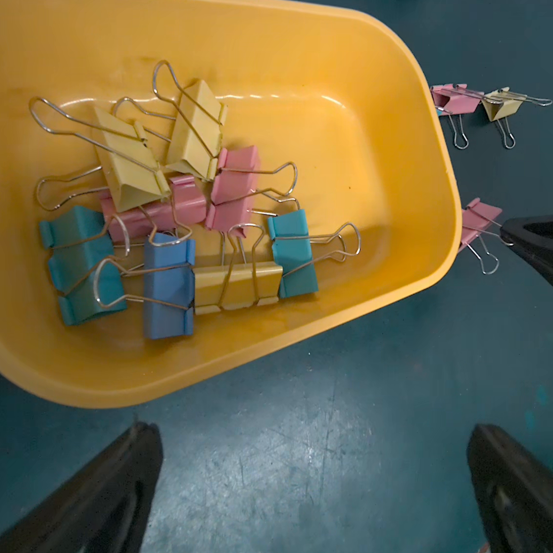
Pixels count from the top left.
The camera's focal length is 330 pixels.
Input: Pulling a string tight with the pale yellow clip at (139, 185) as the anchor and the pink binder clip at (472, 216) as the far end, which way does it stretch in the image, left or right?
A. left B. right
Output: B
Input: If the two vertical halves of the frame changed places, would the pale yellow clip at (139, 185) be found to the left of the centre line?
A. no B. yes
Output: A
Input: Suppose the image is mirrored across its vertical midline. Is the pink binder clip at (472, 216) then right or left of centre?
A. right B. left
Output: B
